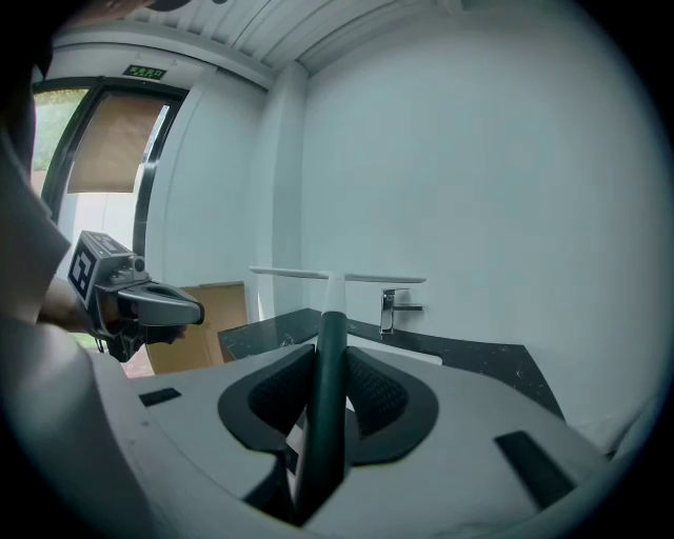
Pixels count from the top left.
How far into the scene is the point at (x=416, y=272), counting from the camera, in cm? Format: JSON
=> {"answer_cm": 54.4}
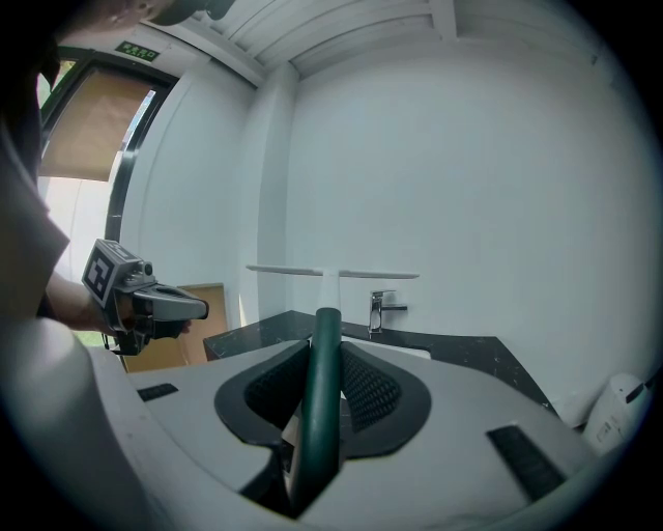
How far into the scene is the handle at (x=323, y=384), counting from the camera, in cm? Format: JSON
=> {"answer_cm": 8.6}
